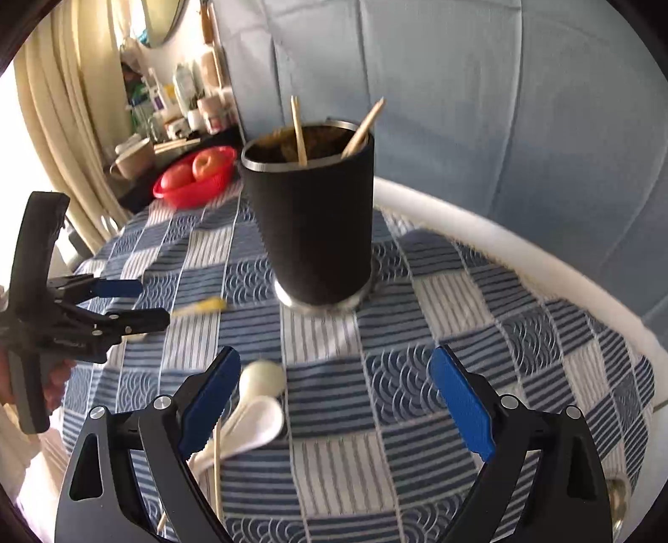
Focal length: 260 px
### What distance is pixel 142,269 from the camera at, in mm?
approximately 338 millimeters

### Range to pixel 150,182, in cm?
approximately 44.9 centimeters

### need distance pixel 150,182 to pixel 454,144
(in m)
approximately 0.588 meters

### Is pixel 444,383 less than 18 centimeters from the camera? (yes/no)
yes

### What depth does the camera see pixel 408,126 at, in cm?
approximately 31.3 centimeters

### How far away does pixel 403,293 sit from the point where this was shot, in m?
approximately 0.274 meters

